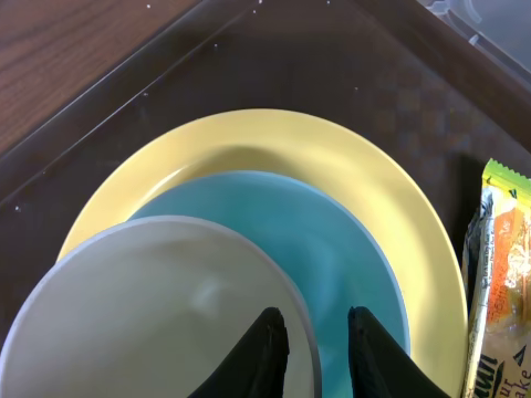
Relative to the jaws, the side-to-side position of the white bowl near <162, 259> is 0.04 m left.
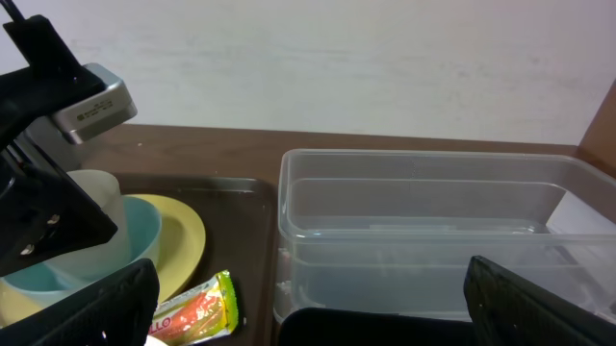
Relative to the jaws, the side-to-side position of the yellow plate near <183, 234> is 0.13 m left.
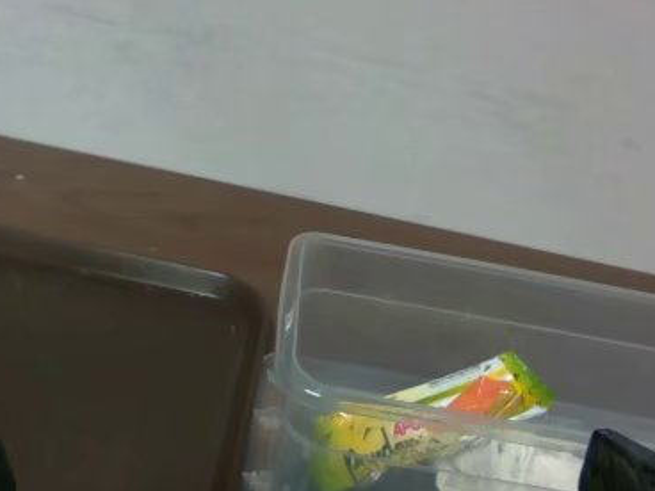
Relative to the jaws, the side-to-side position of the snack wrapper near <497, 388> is 0.12 m right.
